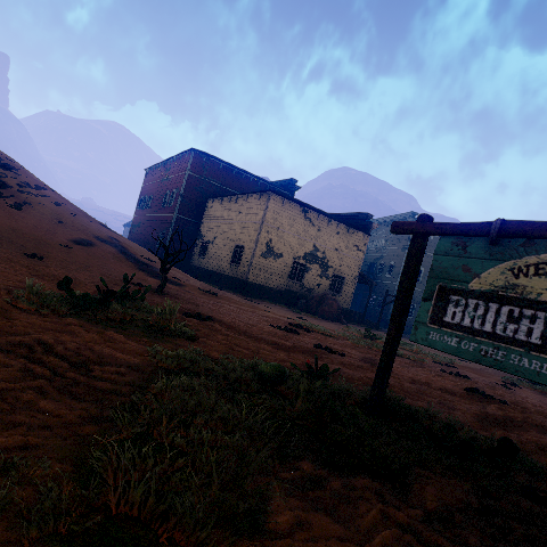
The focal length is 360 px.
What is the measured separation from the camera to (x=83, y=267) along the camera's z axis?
10.8 metres

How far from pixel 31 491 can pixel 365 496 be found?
71.7 inches

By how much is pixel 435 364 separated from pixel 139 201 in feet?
134

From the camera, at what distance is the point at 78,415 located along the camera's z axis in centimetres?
209

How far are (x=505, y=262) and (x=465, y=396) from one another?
517 centimetres

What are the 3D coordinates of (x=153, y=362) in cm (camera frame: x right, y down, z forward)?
(-122, 90, 357)

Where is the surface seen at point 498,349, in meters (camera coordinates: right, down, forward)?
(1.88, 0.64, 3.27)

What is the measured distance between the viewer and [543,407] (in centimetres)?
919

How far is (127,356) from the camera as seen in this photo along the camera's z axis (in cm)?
355

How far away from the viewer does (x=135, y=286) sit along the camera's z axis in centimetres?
992

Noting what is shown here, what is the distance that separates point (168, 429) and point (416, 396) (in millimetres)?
4984

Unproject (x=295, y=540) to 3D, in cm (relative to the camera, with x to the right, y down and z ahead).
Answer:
(9, 120, 165)

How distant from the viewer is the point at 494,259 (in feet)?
11.4

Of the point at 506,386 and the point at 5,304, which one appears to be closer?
the point at 5,304

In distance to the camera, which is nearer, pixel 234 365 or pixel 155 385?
pixel 155 385

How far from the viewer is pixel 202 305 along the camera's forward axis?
10.1 meters

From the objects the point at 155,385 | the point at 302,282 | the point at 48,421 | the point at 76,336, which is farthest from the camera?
the point at 302,282

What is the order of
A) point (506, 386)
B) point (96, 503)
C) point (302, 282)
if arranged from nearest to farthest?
point (96, 503)
point (506, 386)
point (302, 282)

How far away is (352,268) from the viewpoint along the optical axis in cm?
2953

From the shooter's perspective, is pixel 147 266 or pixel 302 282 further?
pixel 302 282

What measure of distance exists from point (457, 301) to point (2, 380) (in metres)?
3.81

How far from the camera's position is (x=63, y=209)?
56.5 ft

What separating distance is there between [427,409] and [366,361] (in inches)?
164
